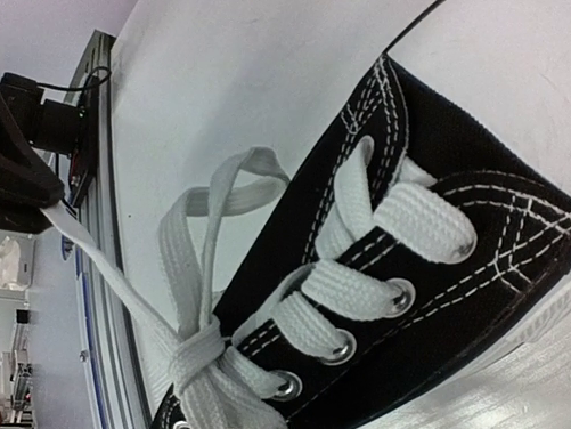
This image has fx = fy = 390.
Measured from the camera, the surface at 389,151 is 0.088 m away.
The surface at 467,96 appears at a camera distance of 0.073 m.
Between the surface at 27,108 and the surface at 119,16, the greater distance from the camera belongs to the surface at 119,16.
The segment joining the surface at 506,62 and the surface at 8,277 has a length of 0.856 m.
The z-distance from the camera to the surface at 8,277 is 0.653 m.
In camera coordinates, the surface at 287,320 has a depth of 0.081 m.
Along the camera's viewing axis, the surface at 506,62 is 0.068 m out.
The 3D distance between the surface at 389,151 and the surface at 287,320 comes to 0.044 m.
